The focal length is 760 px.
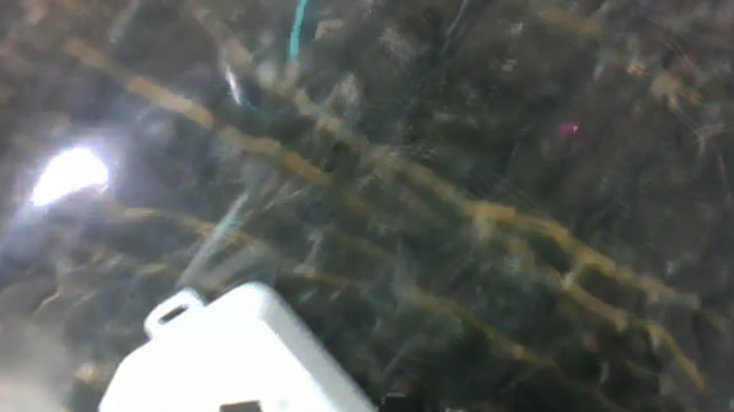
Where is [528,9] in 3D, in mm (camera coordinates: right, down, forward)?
(49, -60, 234)

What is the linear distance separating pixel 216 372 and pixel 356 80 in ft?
0.36

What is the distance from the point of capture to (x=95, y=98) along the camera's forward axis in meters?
0.25

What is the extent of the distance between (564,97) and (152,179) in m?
0.14

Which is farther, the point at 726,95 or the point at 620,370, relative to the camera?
the point at 620,370

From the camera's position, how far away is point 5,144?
259 mm

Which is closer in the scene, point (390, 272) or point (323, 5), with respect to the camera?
point (323, 5)

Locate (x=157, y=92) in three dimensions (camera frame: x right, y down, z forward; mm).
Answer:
(-69, -38, 249)

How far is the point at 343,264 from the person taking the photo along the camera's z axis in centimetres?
27.3

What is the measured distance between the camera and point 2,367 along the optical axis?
0.976ft

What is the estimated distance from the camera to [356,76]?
9.63 inches

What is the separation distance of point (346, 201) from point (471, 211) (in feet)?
0.14

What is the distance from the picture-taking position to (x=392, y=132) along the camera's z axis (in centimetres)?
25.2

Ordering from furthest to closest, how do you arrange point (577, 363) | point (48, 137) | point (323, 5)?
point (577, 363)
point (48, 137)
point (323, 5)

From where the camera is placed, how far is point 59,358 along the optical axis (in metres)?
0.29

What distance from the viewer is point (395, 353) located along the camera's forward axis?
288mm

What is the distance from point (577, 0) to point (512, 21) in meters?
0.02

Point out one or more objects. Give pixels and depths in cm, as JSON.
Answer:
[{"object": "power strip", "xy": [233, 372], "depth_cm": 25.6}]
